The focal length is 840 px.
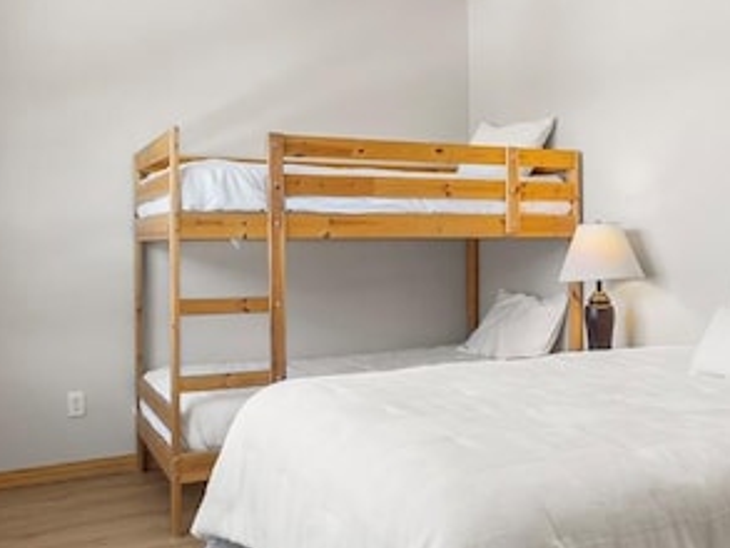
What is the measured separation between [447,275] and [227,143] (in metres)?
1.38

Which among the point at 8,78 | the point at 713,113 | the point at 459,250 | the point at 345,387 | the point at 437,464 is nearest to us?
the point at 437,464

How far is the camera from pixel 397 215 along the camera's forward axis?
3391 mm

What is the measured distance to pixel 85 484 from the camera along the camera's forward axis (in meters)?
3.83

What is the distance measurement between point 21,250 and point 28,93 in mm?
702

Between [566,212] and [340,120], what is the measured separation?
131cm

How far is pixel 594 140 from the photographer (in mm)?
3773

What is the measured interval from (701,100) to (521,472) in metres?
2.20

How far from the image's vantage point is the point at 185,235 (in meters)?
3.14

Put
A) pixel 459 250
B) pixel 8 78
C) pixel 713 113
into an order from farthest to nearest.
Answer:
1. pixel 459 250
2. pixel 8 78
3. pixel 713 113

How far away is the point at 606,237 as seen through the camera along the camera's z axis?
3.36 metres

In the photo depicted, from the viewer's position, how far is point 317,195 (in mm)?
3300

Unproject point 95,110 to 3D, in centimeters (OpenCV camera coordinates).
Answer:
(-123, -76, 395)

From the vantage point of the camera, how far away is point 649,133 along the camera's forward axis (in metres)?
3.44

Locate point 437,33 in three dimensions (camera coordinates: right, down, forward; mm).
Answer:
(409, -1342, 4619)

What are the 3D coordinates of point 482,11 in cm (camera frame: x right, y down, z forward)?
(66, -147, 460)

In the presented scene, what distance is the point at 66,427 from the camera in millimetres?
3954

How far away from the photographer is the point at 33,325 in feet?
12.8

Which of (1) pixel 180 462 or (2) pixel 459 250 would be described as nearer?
(1) pixel 180 462

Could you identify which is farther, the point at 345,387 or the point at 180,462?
the point at 180,462

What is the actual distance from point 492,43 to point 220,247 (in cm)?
184

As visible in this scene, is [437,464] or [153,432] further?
[153,432]

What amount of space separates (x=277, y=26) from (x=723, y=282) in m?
2.50
